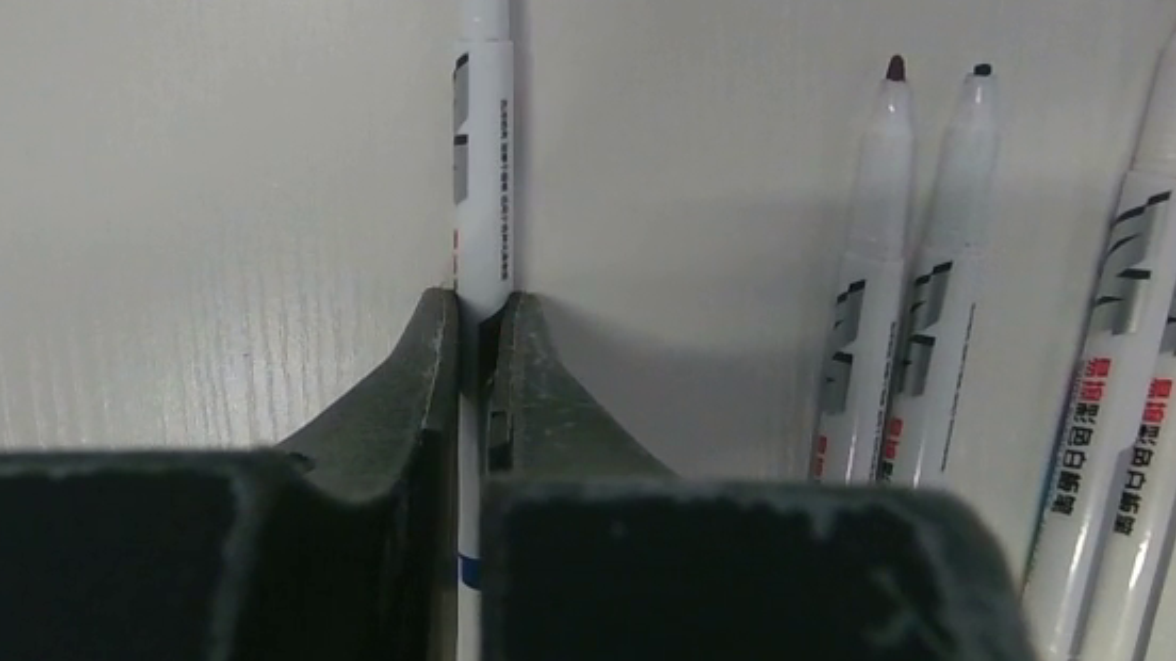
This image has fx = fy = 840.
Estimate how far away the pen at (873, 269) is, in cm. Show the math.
Physical size ~ 1.0 cm
Endpoints: (841, 265), (902, 274)
Size in pixels = sqrt((902 - 841)**2 + (274 - 265)**2) = 62 px
Depth = focal length * physical size / size in pixels = 840 * 1.0 / 62 = 13.5 cm
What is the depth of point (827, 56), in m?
0.137
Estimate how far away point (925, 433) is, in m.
0.144
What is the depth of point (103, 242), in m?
0.150
